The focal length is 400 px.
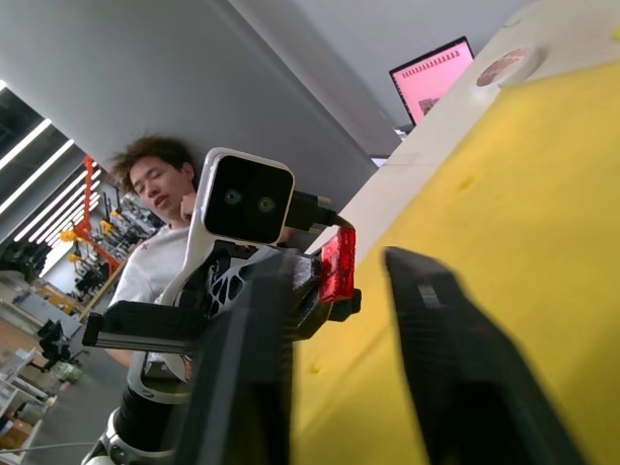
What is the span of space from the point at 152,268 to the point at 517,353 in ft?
3.181

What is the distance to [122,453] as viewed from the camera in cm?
28.7

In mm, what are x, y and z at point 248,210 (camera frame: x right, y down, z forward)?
(-31, -11, 198)

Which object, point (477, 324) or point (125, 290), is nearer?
point (477, 324)

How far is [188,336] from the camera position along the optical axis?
0.519 feet

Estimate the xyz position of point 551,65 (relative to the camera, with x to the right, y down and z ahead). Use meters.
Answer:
(0.351, -0.243, 0.570)

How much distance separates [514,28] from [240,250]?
85.2 centimetres

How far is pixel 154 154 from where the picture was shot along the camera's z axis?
0.991m

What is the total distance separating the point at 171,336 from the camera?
0.510 feet

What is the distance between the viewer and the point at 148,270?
939 mm

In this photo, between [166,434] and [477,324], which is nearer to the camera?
[477,324]

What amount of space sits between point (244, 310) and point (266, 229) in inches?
5.01

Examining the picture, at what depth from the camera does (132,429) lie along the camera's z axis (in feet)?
0.942

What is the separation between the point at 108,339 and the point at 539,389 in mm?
139

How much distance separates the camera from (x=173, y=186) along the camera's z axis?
3.262ft

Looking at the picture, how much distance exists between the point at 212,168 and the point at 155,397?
0.182m

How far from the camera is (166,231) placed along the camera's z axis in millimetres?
998

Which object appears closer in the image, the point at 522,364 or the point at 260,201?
the point at 522,364

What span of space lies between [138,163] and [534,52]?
870mm

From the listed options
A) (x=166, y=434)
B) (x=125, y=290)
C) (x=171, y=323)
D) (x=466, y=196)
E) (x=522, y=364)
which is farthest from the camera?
(x=125, y=290)

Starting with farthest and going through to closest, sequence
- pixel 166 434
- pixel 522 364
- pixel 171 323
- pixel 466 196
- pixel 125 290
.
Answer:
pixel 125 290, pixel 466 196, pixel 166 434, pixel 171 323, pixel 522 364

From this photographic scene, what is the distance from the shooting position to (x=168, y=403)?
28.6 centimetres

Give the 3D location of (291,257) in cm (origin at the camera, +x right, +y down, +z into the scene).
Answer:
(-0.5, 0.6, 9.6)
